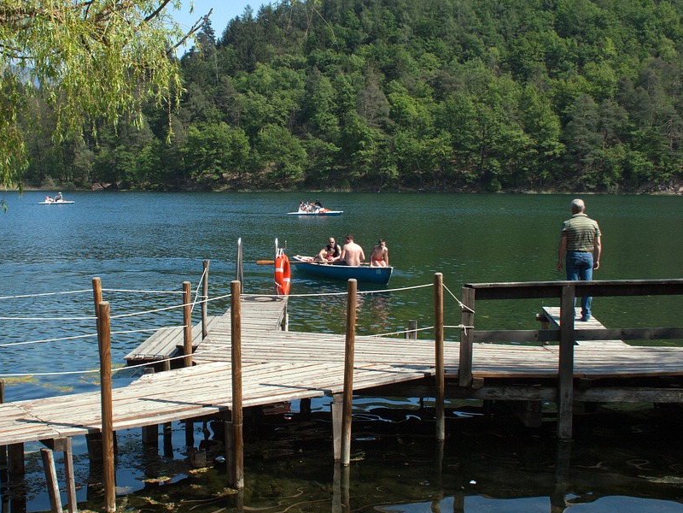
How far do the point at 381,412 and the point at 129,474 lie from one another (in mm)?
4597

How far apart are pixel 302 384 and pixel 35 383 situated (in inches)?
270

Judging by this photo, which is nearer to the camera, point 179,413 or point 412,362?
point 179,413

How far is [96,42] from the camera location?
9.58m

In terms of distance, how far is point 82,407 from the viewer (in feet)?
32.1

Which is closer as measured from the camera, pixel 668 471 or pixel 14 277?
pixel 668 471

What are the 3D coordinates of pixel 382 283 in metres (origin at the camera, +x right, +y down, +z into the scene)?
(1.38, 0.93, 29.45)

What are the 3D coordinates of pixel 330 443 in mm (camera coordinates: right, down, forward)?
(-152, 2624, 11928)

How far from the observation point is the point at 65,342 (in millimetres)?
20180

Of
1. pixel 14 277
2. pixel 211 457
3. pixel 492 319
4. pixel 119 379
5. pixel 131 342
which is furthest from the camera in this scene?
pixel 14 277

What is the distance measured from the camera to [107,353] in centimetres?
863

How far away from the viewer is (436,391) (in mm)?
11046

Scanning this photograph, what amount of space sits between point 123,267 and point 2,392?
96.4ft

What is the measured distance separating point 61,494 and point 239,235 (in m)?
46.7

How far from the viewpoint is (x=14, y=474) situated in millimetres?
10018

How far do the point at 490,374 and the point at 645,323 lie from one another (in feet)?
48.7

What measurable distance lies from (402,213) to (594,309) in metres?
49.1

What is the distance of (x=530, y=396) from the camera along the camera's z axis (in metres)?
11.4

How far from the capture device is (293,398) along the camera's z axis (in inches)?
404

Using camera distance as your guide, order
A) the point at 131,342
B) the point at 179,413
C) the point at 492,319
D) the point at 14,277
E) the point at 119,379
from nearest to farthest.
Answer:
the point at 179,413, the point at 119,379, the point at 131,342, the point at 492,319, the point at 14,277

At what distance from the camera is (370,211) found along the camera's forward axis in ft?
257

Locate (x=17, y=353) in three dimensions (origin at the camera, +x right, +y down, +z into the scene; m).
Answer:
(-7.47, 2.23, 19.13)

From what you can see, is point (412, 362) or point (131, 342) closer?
point (412, 362)
